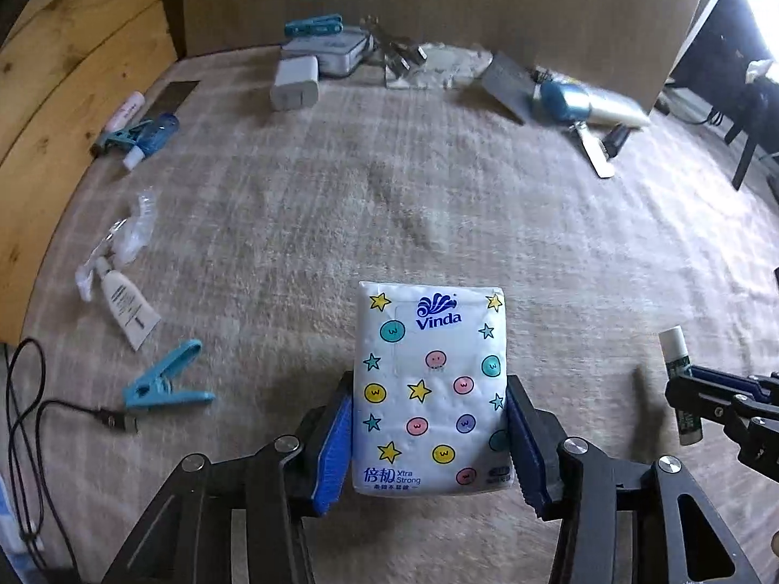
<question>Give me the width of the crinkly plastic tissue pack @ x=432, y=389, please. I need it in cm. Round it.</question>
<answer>Just about 5 centimeters.</answer>
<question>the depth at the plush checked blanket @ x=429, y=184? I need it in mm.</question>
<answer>Around 191 millimeters.</answer>
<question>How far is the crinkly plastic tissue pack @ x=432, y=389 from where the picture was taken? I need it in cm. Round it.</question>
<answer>That's 10 centimeters.</answer>
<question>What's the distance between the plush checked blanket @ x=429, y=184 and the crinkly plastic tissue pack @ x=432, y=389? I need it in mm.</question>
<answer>Estimated: 129 millimeters.</answer>
